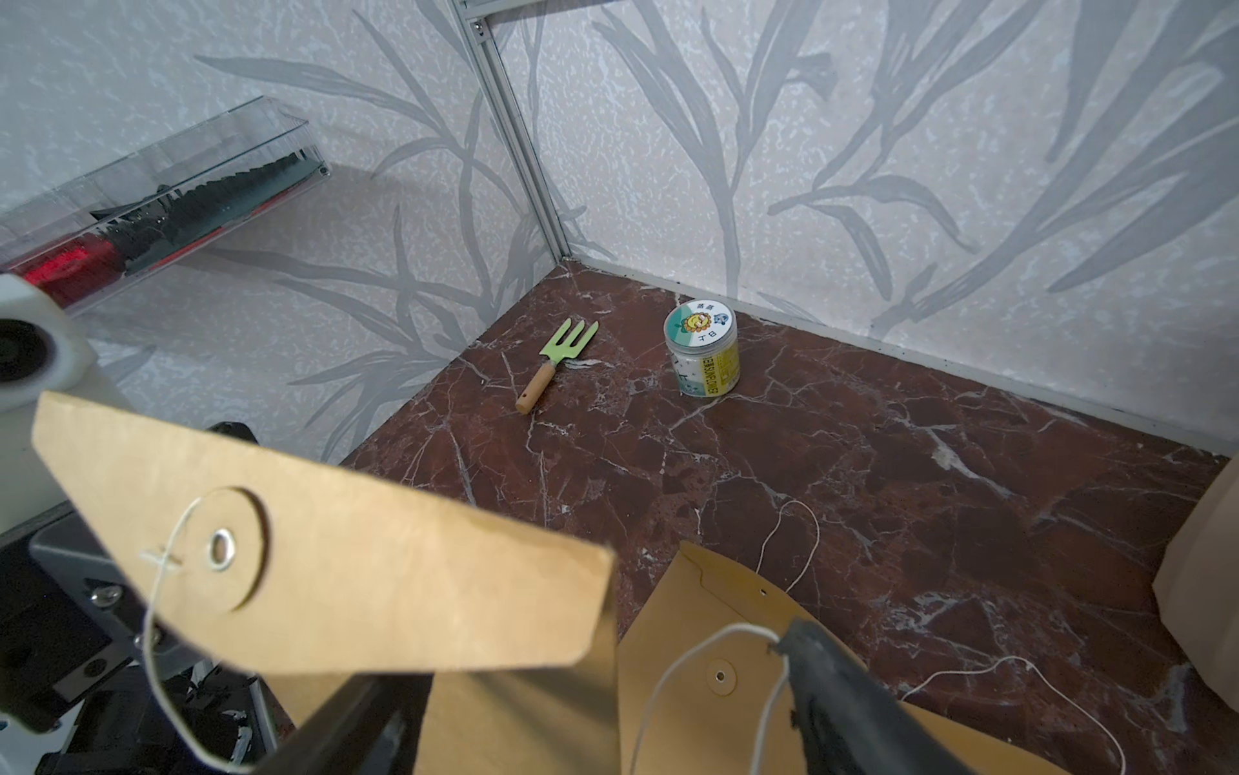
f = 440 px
Is the breadth of the jar smaller than 2 in? (Y/N)
Answer: N
How far away does the jar sit from the point where this was shot? (in inches) Roughly is fine.
Answer: 20 in
